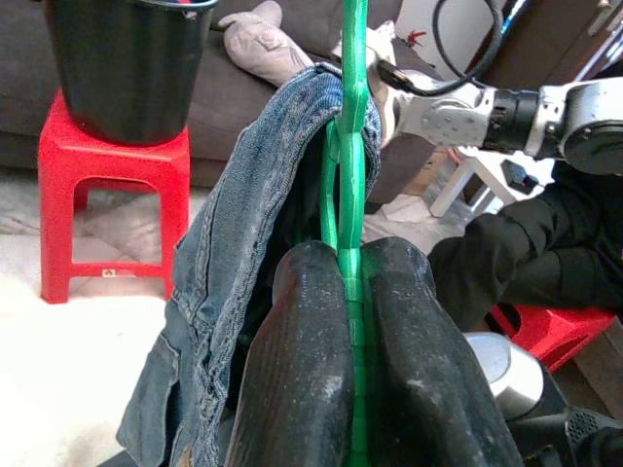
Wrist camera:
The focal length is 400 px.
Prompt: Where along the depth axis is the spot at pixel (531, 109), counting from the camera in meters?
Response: I'd say 0.331 m.

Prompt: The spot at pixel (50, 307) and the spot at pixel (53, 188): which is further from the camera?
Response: I think the spot at pixel (50, 307).

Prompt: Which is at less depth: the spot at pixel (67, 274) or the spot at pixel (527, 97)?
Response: Should be the spot at pixel (527, 97).

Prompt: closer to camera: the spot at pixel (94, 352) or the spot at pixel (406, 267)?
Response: Pretty sure it's the spot at pixel (406, 267).

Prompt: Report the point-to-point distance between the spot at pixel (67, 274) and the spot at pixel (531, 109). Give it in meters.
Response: I get 0.913 m.

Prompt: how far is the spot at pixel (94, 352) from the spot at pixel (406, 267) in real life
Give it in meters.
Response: I'd say 0.947 m.

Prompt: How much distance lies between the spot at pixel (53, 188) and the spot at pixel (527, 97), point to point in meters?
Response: I'd say 0.784 m.

